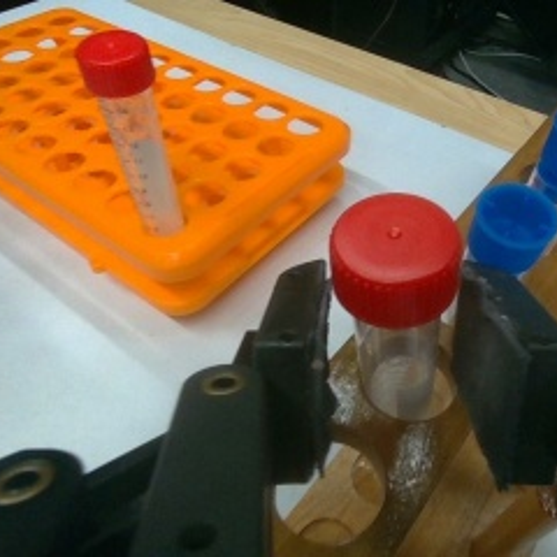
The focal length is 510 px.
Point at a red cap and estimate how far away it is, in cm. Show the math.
Position in the image: (395, 242)
Edges: (396, 193), (396, 328)
Apparent size = 328 - 193 = 135 px
Actual size ~ 1.9 cm
Distance = focal length * actual size / apparent size = 510 * 1.9 / 135 = 7.2 cm
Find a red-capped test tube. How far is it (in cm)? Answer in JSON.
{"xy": [112, 52], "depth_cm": 14.4}
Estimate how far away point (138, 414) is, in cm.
19.8
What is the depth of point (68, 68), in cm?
28.4
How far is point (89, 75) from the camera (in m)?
0.144
